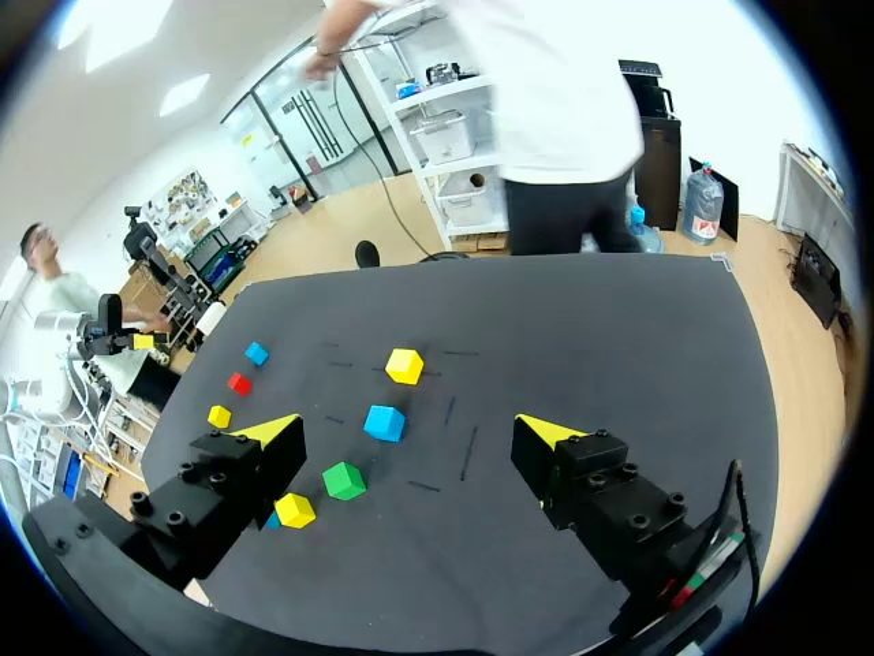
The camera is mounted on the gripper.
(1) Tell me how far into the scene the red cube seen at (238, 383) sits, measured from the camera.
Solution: 0.437 m
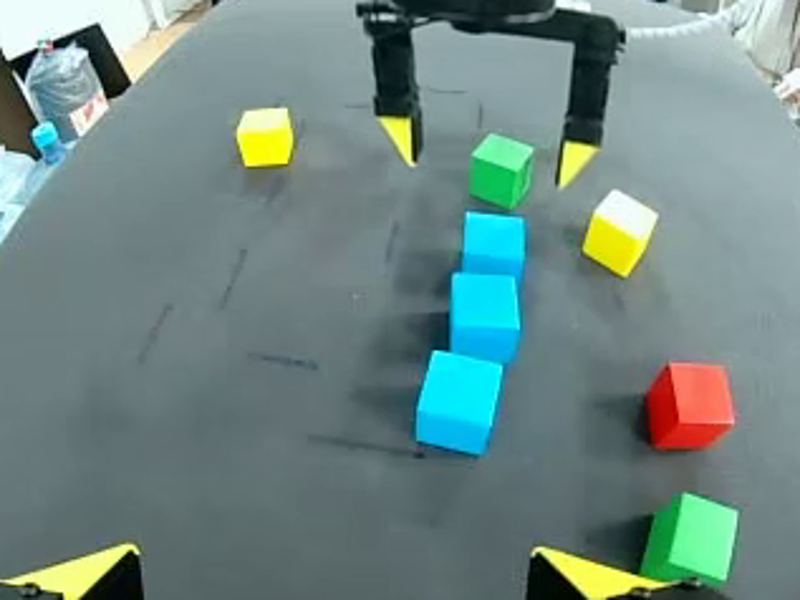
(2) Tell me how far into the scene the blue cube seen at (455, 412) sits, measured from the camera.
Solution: 0.202 m
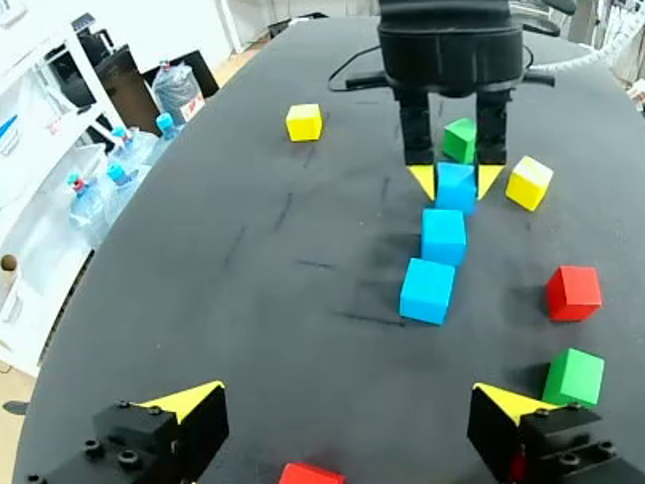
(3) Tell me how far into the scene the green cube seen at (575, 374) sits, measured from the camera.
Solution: 0.160 m
